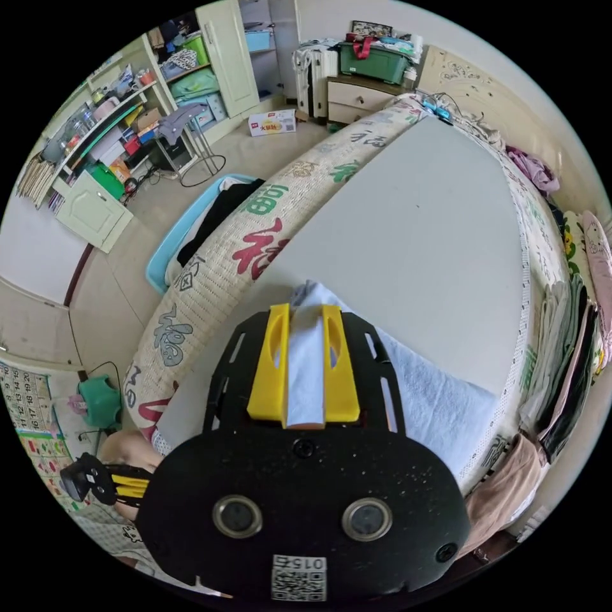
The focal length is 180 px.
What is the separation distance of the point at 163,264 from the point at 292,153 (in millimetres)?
1253

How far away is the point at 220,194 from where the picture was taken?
1.822 ft

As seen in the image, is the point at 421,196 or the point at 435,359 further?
the point at 421,196

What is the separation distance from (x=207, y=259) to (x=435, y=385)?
39.0 centimetres

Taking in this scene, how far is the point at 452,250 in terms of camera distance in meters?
0.234

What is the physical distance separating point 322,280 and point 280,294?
0.056m

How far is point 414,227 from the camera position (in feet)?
0.809

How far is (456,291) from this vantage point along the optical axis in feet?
0.706

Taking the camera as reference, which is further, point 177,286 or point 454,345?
point 177,286

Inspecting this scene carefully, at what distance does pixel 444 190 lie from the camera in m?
0.275

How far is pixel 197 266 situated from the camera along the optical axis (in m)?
0.269

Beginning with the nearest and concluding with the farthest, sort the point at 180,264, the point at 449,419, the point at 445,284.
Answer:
the point at 449,419 < the point at 445,284 < the point at 180,264

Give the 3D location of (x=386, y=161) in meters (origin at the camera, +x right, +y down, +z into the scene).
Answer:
(0.180, -0.328, 0.295)

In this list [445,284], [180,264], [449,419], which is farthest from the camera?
[180,264]

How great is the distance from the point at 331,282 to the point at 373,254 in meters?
0.078

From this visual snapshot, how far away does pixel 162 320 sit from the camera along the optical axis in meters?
0.246

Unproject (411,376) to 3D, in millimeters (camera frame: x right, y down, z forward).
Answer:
(128, 82, 185)

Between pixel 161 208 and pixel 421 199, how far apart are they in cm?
170.1

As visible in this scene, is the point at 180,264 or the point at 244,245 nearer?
the point at 244,245

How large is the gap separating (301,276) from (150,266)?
0.696 metres

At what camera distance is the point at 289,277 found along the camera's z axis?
0.224 m

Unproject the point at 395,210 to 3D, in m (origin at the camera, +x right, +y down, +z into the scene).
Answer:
(0.154, -0.167, 0.256)

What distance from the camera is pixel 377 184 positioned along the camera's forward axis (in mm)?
274
